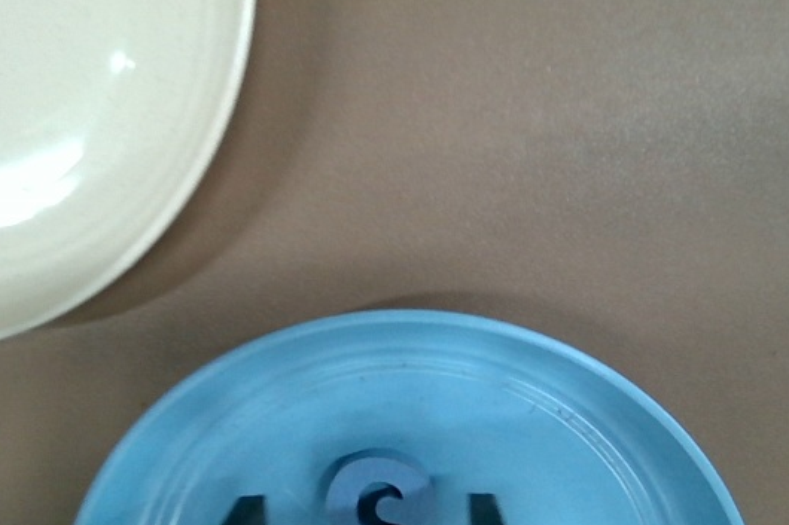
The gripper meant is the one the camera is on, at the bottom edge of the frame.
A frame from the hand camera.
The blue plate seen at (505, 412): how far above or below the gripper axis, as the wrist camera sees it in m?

up: 0.029

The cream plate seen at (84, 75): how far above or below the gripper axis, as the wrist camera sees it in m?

up: 0.127

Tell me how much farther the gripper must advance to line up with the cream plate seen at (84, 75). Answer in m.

0.016

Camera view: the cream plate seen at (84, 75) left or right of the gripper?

left

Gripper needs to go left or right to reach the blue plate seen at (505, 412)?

right

